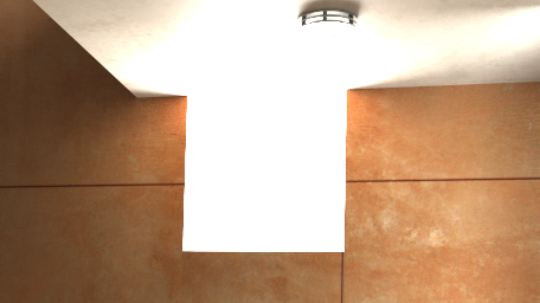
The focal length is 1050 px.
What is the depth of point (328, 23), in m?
3.07
